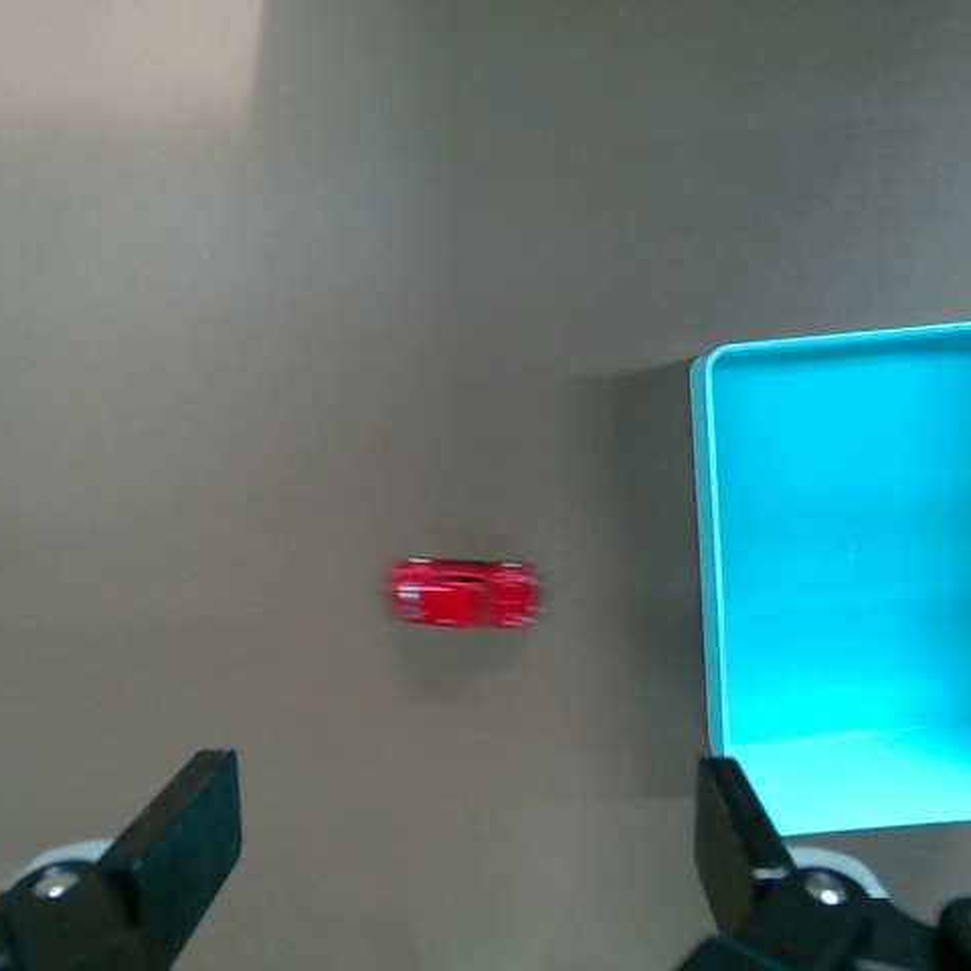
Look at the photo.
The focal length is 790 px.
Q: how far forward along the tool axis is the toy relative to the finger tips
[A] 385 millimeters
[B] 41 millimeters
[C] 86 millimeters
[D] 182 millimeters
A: A
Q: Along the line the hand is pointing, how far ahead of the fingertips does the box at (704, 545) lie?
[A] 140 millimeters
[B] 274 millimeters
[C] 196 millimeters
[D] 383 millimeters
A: D
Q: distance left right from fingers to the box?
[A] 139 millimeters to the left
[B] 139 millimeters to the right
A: B
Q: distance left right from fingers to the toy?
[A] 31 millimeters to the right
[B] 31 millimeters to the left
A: B
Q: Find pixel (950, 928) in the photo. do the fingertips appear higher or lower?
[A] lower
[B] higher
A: B
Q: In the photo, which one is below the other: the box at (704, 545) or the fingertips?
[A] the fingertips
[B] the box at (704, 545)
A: A
